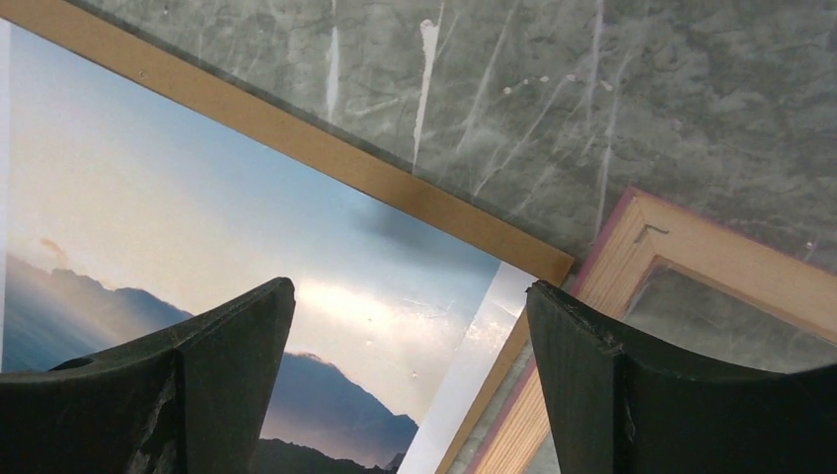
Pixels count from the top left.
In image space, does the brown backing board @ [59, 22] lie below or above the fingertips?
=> The brown backing board @ [59, 22] appears above the fingertips in the photo.
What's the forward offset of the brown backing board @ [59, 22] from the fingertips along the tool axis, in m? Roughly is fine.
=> Something like 0.13 metres.
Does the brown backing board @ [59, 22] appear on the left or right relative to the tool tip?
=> Hmm, left.
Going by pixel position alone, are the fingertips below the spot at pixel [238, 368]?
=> No.
